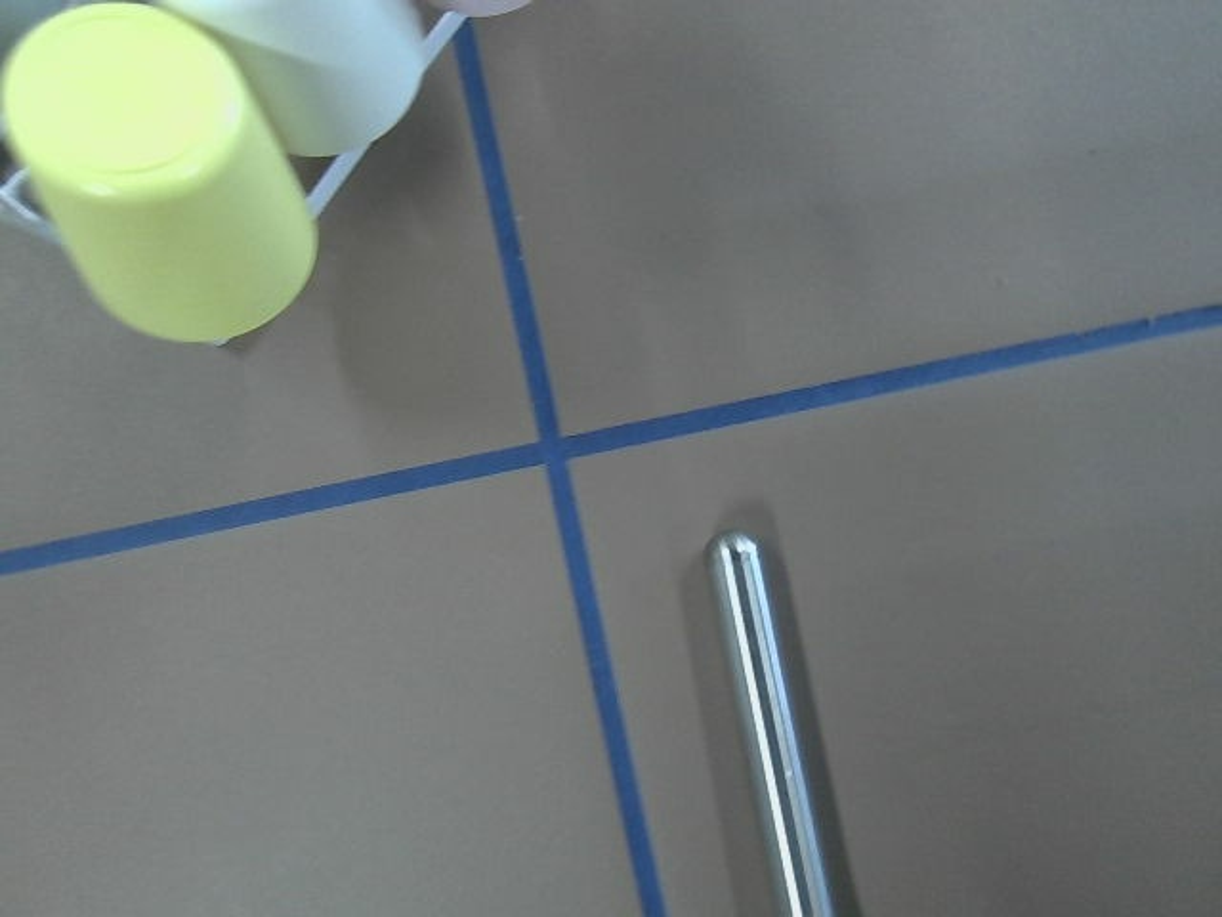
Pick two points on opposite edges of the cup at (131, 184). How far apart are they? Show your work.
Actual size: about 6.5 cm
Endpoints: (56, 225), (260, 115)
Apparent size = sqrt((260 - 56)^2 + (225 - 115)^2) = 232 px
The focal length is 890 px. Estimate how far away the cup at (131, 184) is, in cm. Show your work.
Distance from the camera = focal length * actual size / apparent size = 890 * 6.5 / 232 = 24.9 cm
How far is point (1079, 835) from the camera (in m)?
0.380
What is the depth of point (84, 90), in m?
0.234
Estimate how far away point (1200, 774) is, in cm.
38.2
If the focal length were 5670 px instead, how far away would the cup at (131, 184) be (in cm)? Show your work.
Distance from the camera = focal length * actual size / apparent size = 5670 * 6.5 / 232 = 158.9 cm
